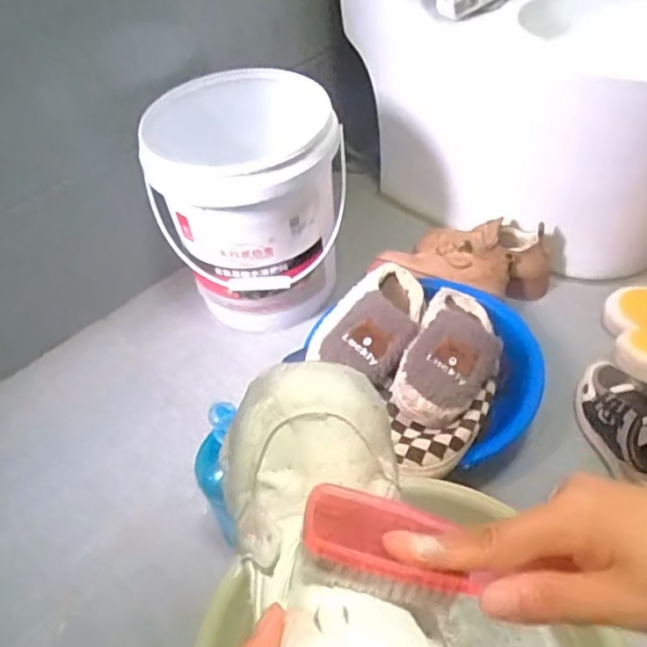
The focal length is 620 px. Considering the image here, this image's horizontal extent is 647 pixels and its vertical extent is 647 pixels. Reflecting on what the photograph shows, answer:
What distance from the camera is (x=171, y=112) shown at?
1001 millimetres

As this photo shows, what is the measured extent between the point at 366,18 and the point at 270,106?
0.239 m

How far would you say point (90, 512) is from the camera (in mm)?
880

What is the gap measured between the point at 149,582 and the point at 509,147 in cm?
89.2

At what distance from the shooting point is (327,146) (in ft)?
2.988

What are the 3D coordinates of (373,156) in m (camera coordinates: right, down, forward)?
(0.103, -0.347, 1.288)

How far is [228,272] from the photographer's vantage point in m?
0.972

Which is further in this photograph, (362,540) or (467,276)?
(467,276)

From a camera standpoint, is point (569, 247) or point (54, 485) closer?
point (54, 485)

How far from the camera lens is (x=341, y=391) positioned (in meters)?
0.319

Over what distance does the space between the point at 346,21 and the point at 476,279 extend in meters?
0.508

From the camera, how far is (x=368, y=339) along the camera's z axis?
82.2 centimetres

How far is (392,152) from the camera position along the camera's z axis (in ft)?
3.752

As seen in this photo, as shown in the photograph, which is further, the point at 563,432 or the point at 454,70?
the point at 454,70

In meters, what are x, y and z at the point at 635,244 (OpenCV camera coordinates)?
(0.508, -0.128, 1.015)

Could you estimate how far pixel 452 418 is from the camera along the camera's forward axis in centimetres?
77.1

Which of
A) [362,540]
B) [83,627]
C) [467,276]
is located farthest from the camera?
[467,276]

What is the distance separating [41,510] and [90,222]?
1.459 feet

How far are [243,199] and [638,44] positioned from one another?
2.113 feet

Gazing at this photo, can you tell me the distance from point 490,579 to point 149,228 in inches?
35.86

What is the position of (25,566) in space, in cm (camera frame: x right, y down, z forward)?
(-40.3, 32.8, 84.1)

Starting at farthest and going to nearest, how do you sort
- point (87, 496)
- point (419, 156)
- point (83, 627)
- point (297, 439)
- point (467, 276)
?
point (419, 156), point (467, 276), point (87, 496), point (83, 627), point (297, 439)

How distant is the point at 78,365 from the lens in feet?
3.409
